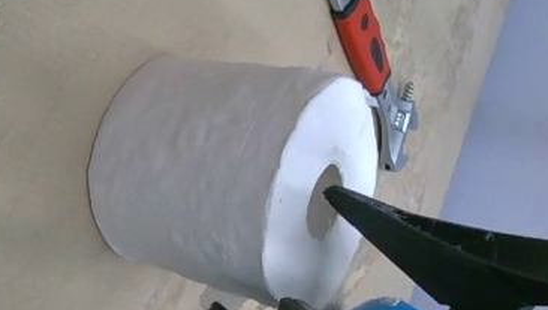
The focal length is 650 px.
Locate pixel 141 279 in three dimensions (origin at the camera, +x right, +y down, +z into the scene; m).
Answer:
(-0.077, 0.072, 0.365)

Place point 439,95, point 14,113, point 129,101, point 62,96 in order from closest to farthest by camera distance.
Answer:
point 14,113 < point 62,96 < point 129,101 < point 439,95

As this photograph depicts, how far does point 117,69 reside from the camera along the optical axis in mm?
312

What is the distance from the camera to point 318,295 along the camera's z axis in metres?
0.314

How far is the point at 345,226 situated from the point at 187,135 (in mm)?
98

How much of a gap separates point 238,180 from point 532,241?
0.364ft

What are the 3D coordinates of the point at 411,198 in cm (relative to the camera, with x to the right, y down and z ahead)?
(14.6, 4.9, 75.5)

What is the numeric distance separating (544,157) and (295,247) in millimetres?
699

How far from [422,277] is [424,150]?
0.476m

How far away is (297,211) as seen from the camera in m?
0.281

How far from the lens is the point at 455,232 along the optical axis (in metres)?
0.274

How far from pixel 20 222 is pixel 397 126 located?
0.420 meters

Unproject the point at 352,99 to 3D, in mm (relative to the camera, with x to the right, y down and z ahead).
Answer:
(33, -24, 304)

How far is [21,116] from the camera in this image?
0.266 m

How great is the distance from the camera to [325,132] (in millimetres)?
287

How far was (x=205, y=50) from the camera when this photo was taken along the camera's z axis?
1.222 feet

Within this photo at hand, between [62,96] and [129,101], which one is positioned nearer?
[62,96]

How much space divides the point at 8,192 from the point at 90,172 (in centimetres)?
4.9

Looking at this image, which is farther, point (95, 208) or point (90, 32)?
point (95, 208)

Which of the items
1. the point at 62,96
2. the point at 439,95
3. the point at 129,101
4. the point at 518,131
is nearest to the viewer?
the point at 62,96

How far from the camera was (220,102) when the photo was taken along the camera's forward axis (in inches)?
11.20

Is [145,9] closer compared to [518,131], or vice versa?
[145,9]

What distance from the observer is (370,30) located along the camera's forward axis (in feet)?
1.723
